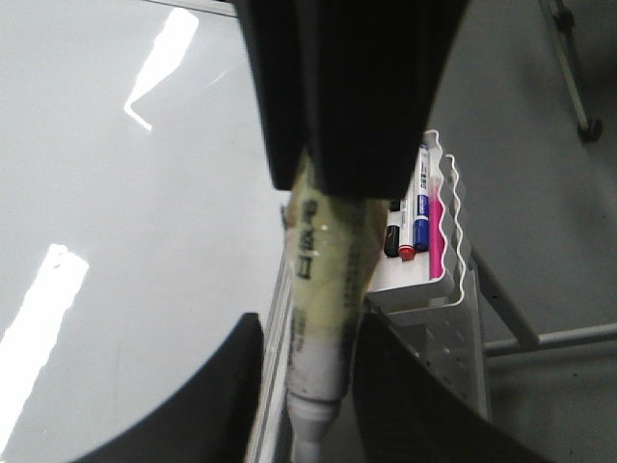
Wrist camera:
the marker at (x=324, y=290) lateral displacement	right: 0.4cm
